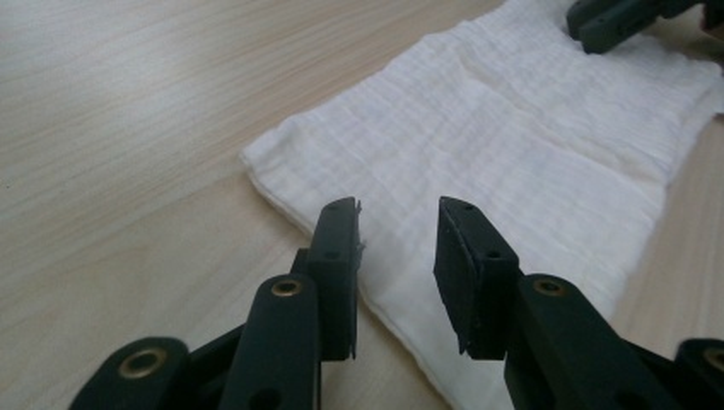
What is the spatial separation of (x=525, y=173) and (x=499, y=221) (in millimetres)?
35

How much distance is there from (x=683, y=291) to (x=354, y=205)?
0.150 meters

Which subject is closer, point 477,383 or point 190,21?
point 477,383

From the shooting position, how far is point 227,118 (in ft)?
0.550

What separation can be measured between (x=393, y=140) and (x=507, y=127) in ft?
0.212

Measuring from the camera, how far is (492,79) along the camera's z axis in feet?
0.704

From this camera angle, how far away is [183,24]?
20.2 cm

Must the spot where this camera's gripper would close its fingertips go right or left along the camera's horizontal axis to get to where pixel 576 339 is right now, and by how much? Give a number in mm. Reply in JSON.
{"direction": "right", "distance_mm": 21}

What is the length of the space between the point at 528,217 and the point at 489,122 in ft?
0.192

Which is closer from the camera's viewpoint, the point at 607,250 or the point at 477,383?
the point at 477,383

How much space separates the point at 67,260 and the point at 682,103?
326 millimetres

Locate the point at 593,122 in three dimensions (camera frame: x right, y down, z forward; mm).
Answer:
(130, -47, 206)

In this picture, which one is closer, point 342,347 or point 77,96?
point 342,347

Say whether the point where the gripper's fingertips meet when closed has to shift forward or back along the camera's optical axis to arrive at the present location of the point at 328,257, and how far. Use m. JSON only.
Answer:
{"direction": "back", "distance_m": 0.036}

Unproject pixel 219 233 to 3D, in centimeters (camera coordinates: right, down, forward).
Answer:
(-5.2, 1.0, 13.6)

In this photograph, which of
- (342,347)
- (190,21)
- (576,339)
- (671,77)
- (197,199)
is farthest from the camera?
(671,77)

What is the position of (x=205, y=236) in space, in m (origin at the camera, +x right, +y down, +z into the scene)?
(-0.057, 0.011, 0.134)

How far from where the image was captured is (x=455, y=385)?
0.119 metres

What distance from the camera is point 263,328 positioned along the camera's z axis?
0.200ft

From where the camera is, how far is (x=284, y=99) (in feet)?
0.591

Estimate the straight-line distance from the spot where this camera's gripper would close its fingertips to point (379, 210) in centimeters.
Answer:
3.8

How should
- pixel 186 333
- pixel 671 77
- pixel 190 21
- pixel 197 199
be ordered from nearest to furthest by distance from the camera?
pixel 186 333 < pixel 197 199 < pixel 190 21 < pixel 671 77

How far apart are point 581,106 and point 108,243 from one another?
24.1 cm

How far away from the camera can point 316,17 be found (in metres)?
0.224

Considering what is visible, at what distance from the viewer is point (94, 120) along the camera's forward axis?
156 millimetres

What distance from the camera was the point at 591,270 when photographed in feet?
0.495

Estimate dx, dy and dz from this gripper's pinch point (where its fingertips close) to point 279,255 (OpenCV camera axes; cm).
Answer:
(-4.0, 1.1, 2.1)
